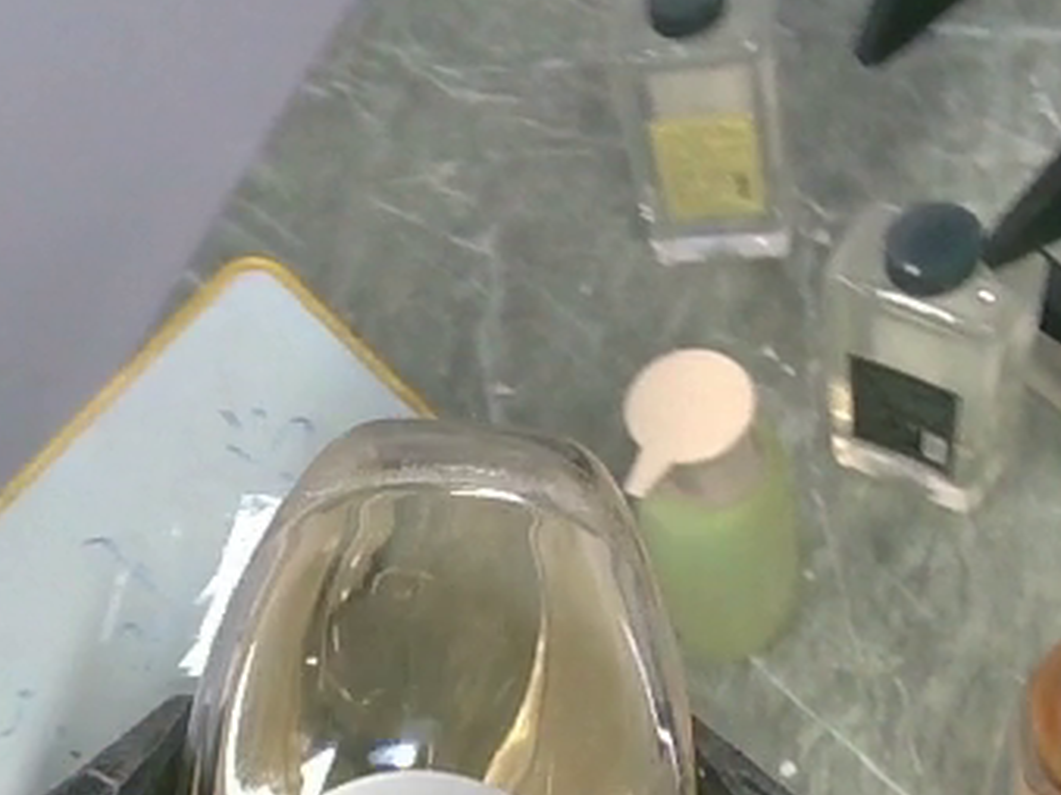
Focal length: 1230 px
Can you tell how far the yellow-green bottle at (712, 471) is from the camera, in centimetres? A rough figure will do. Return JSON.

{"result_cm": 46}

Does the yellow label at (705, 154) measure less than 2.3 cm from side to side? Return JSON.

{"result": false}

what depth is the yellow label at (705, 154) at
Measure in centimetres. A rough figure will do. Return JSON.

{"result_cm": 61}

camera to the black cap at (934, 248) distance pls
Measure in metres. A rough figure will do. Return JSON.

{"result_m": 0.45}

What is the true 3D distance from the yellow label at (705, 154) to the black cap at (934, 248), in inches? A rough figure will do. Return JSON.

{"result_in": 7}

